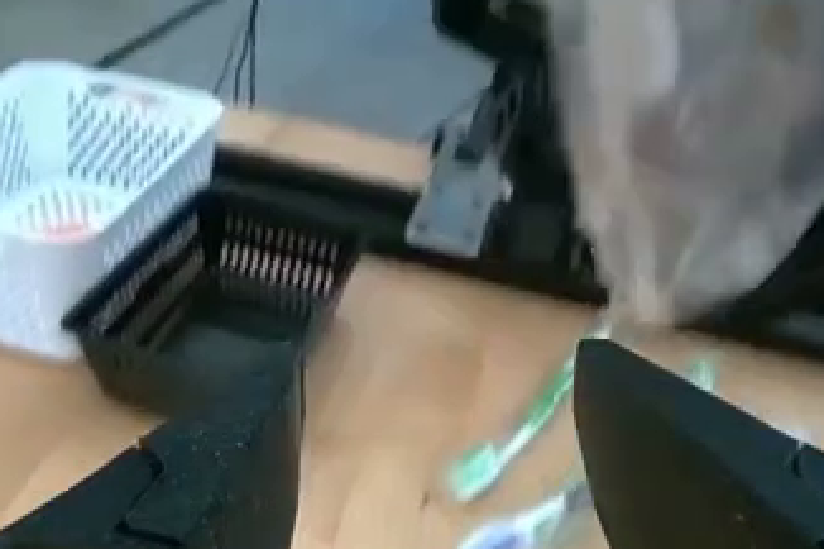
[request] My fingers vs the black basket located at x=208, y=314: how far apart, left to right in centimeters?
[reply] It comes to 9.9 cm to the left.
[request] What's the forward offset of the black basket located at x=208, y=314 from the fingertips along the tool axis in centimeters?
[reply] Something like 33.8 cm.
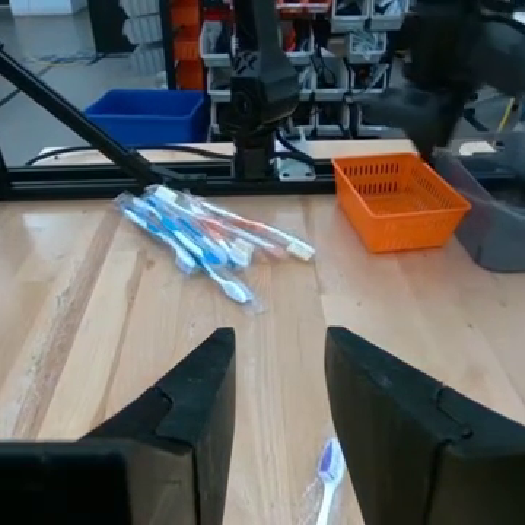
[request] My fingers vs the toothbrush located at x=328, y=461: how far apart, left to right in centimeters?
[reply] It comes to 5.6 cm to the right.
[request] What's the forward offset of the toothbrush located at x=328, y=461 from the fingertips along the tool axis in centimeters?
[reply] Something like 16.3 cm.
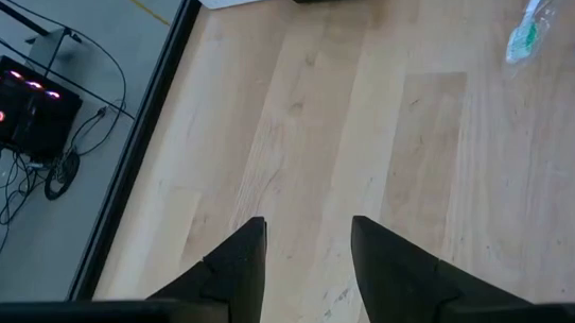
[request] My fingers vs the green toothbrush: how far apart, left to right in centimeters?
[reply] It comes to 18.0 cm to the right.
[request] What's the forward offset of the green toothbrush from the fingertips along the tool axis in centimeters?
[reply] Something like 18.2 cm.
